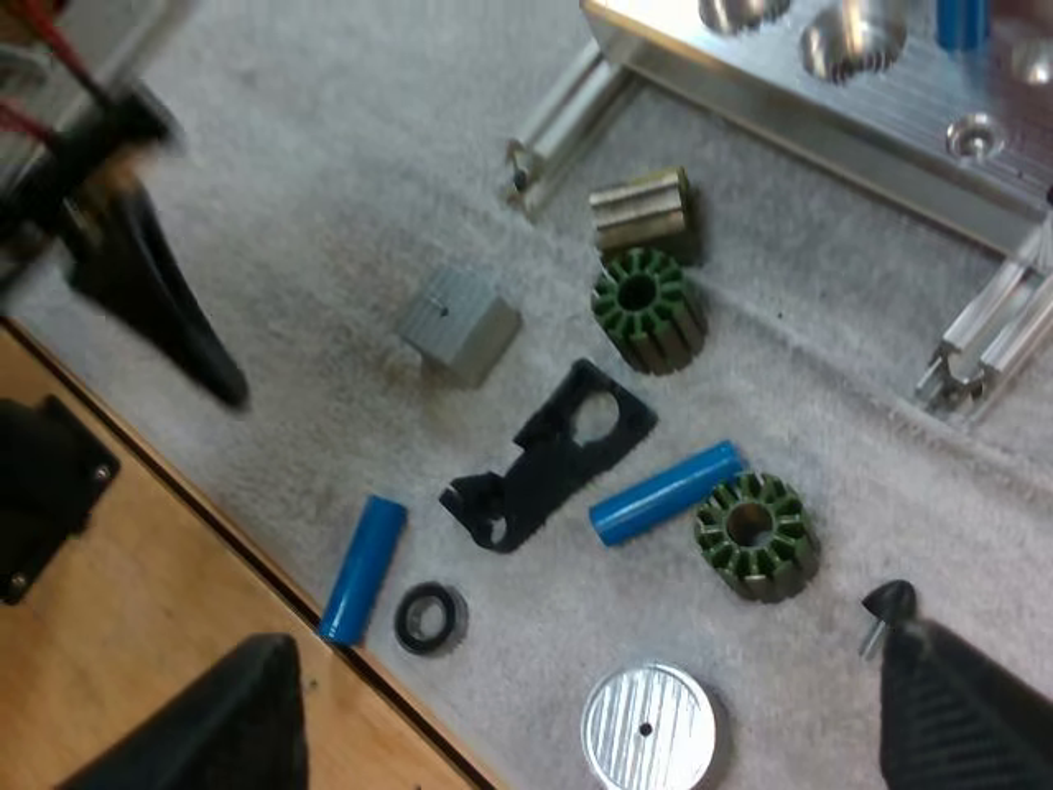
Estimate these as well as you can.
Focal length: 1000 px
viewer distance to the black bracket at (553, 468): 43.0 cm
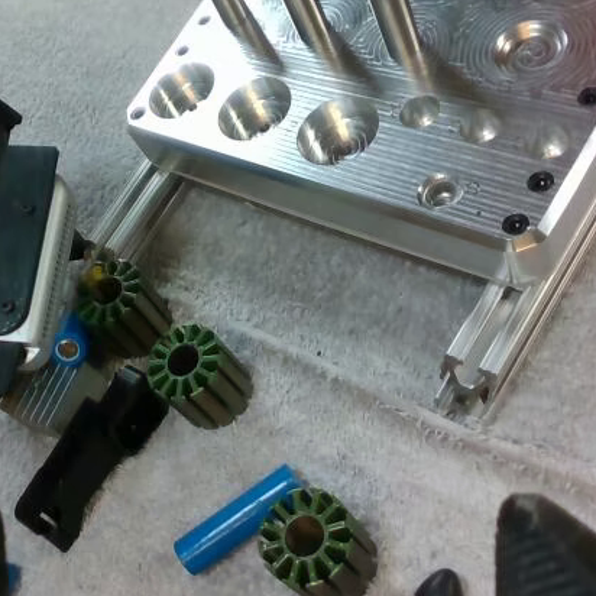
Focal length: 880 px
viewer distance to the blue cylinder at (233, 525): 38.8 cm
